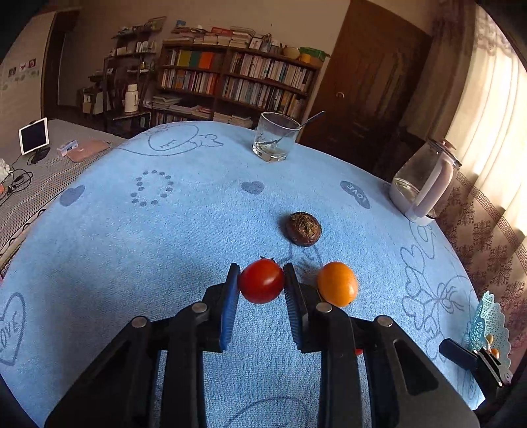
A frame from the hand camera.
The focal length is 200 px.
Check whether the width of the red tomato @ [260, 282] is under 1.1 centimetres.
no

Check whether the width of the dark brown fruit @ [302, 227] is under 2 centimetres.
no

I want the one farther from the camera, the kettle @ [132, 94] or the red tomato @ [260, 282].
The kettle is the more distant one.

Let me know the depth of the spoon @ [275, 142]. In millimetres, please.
Close to 333 millimetres.

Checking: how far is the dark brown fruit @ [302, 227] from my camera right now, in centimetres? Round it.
21 centimetres or so.

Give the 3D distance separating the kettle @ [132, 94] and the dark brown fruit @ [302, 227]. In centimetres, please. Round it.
Estimated: 178 centimetres.

